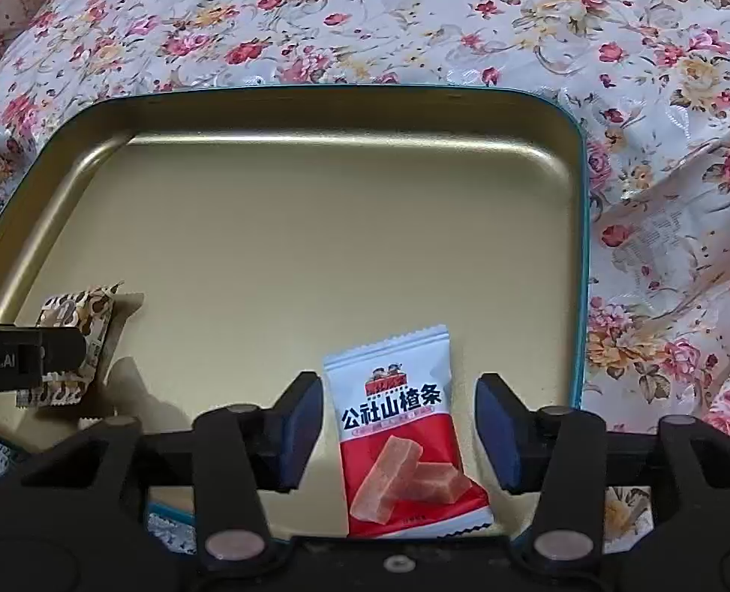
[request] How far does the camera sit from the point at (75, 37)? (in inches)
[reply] Roughly 14.9 inches
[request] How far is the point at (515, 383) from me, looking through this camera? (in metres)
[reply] Roughly 0.207 metres
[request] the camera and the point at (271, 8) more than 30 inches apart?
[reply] Nope
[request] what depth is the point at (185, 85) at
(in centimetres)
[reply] Roughly 30.1 centimetres
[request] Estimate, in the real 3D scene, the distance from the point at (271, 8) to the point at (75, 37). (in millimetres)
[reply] Roughly 189 millimetres
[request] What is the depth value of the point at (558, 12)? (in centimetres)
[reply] Roughly 26.0 centimetres
